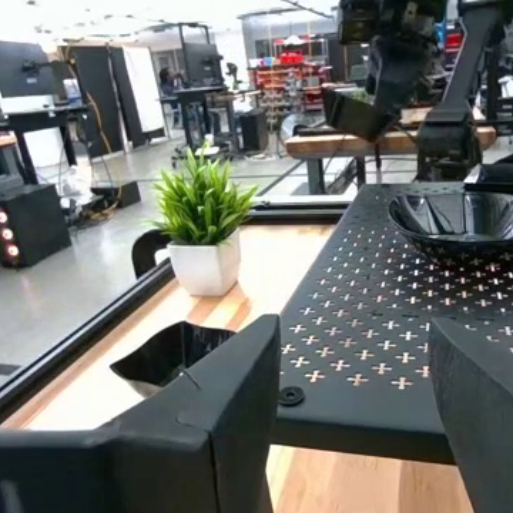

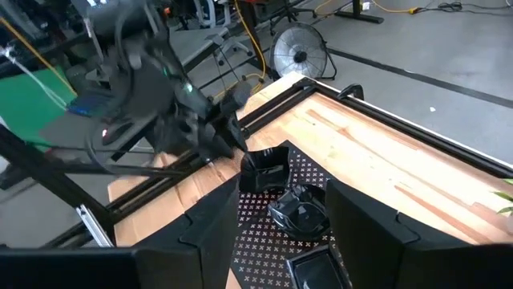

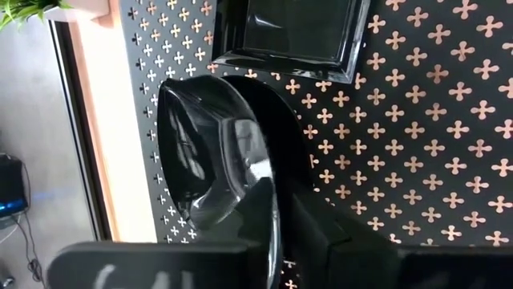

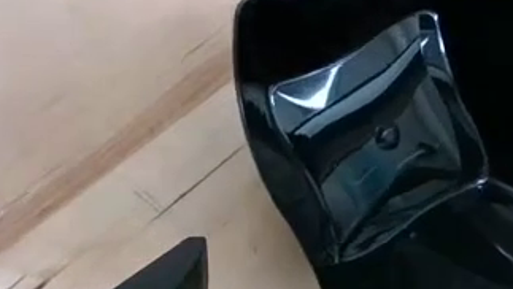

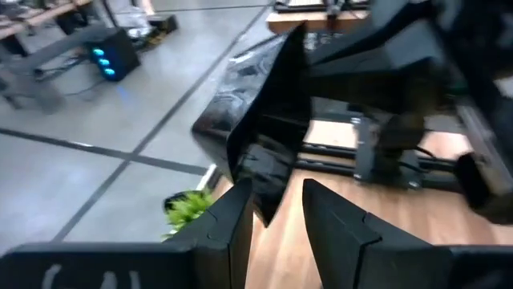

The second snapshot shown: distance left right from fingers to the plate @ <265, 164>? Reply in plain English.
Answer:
To line the gripper up with the plate @ <265, 164>, it needs to move 0.3 cm left.
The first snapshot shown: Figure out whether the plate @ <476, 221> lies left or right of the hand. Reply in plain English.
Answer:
In the photo, the plate @ <476, 221> is found to the right of the gripper.
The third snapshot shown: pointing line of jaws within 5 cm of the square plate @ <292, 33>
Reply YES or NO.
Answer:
NO
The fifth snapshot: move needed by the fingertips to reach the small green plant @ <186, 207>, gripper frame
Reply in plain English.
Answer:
The TCP reaches the small green plant @ <186, 207> after a tool-frame translation of 12.7 cm left, 17.8 cm down and 26.0 cm forward.
